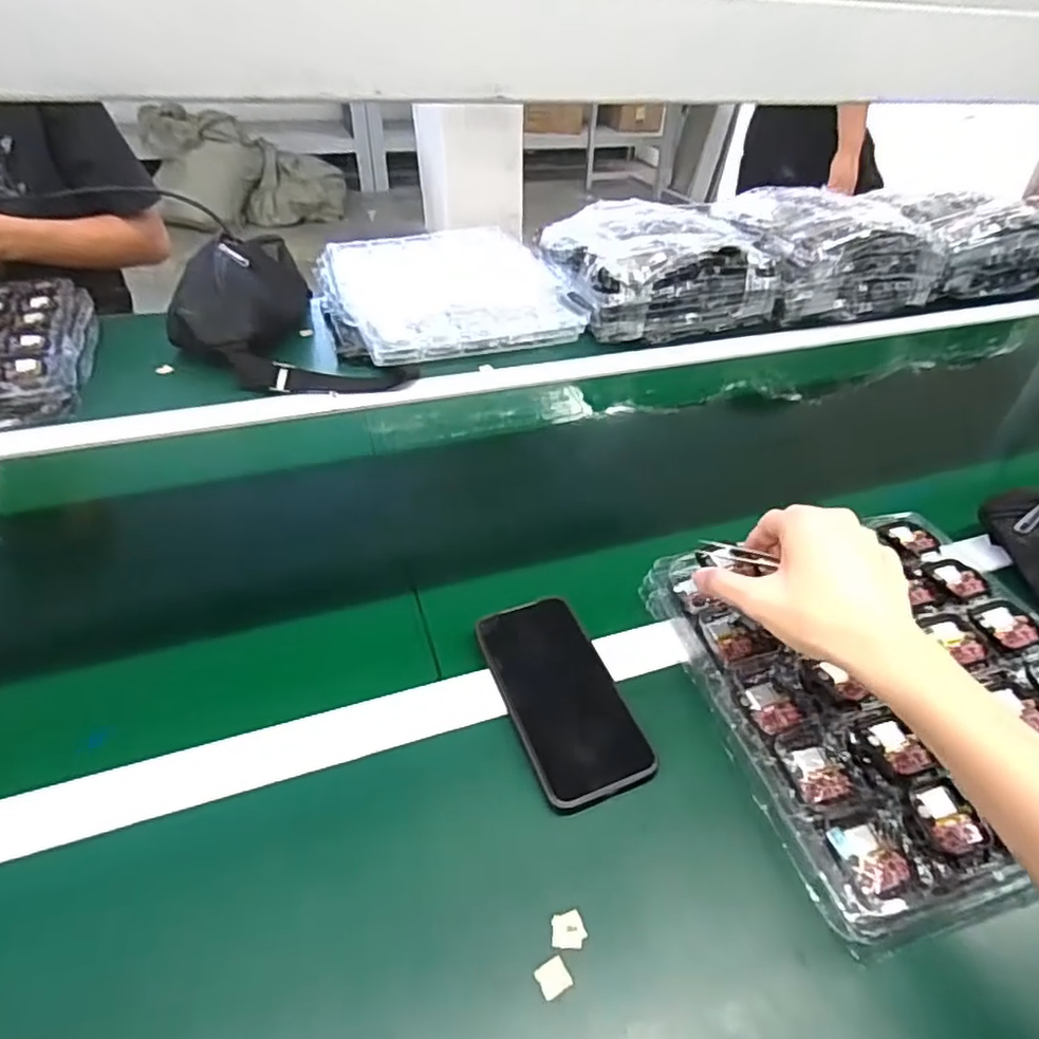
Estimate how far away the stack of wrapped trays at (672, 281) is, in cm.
100.4
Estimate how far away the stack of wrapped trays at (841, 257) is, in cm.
108.7
